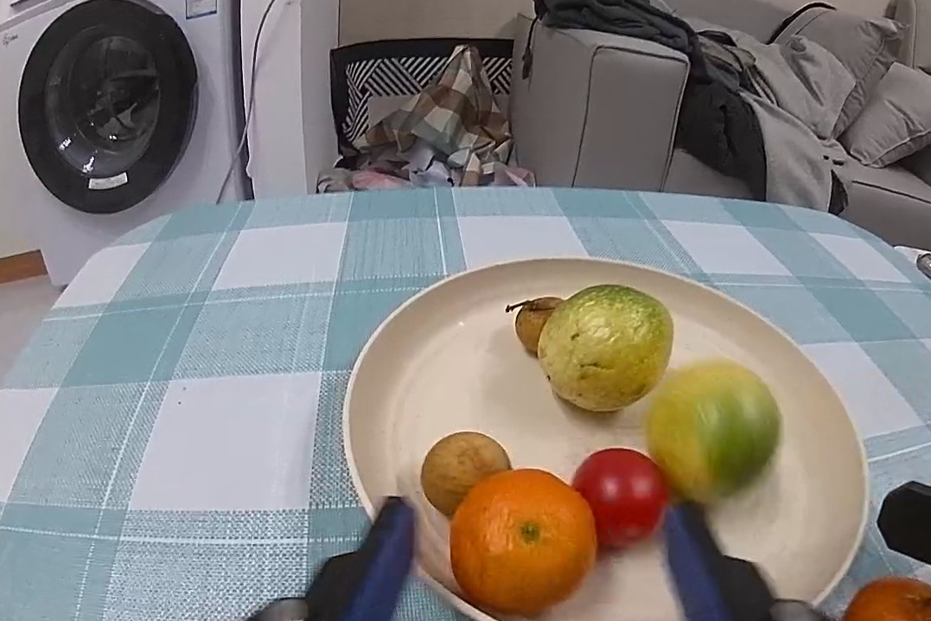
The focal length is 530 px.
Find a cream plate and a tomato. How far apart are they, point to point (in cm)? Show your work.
Cream plate: at (446, 365), depth ≈ 22.0 cm
Tomato: at (623, 486), depth ≈ 15.3 cm
Gap across the image ≈ 7.3 cm
Depth gap = 22.0 − 15.3 = 6.7 cm
Total distance = √(gap across the image² + depth gap²) = √(7.3² + 6.7²) = 9.9 cm
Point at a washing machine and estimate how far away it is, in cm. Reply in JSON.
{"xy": [133, 80], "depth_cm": 81.0}
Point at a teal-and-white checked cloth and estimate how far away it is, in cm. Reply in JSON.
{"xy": [153, 467], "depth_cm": 16.6}
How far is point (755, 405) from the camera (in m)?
0.162
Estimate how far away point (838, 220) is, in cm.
45.7
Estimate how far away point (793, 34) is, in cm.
114.4
